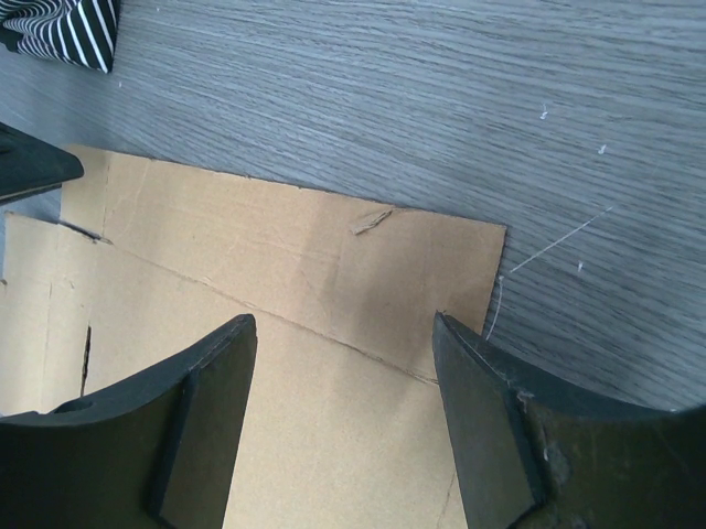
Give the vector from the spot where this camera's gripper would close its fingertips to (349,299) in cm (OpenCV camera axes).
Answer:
(0.3, -0.6, 2.6)

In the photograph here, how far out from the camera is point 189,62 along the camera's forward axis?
0.764 feet

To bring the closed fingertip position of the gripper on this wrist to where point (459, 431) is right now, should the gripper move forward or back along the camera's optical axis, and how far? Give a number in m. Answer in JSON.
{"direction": "back", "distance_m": 0.033}

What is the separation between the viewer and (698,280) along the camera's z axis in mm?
114

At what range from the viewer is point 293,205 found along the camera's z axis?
7.51 inches

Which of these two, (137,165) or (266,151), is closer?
(266,151)

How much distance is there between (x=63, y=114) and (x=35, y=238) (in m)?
0.10

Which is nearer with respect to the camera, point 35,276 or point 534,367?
point 534,367

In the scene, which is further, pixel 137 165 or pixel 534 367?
pixel 137 165

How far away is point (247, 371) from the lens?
0.456 feet

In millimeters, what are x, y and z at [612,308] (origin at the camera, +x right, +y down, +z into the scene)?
(77, 11, 125)

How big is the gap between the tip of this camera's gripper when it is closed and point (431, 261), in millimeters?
39

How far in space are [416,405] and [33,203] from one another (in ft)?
1.15

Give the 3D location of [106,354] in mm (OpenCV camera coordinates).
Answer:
(-158, 56, 282)

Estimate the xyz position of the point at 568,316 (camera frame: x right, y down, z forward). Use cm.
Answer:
(6.8, 1.4, 13.2)

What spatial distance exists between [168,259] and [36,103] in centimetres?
21.7

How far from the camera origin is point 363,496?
6.77 inches

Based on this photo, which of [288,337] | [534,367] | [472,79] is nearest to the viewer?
[534,367]

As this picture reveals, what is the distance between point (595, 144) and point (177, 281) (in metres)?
0.20

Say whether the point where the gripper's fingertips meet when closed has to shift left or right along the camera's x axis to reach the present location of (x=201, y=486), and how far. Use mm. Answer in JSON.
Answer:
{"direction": "left", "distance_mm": 30}

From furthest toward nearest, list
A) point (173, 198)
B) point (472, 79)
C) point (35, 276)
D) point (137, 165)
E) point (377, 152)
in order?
point (35, 276)
point (137, 165)
point (173, 198)
point (377, 152)
point (472, 79)

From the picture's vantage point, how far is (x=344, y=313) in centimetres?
17.6

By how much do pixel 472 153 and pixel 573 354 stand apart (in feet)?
0.24

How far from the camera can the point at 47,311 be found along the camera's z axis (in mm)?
330

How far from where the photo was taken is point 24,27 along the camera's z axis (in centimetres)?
29.4

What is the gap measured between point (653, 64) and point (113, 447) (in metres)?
0.15

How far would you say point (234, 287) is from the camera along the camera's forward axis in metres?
0.21
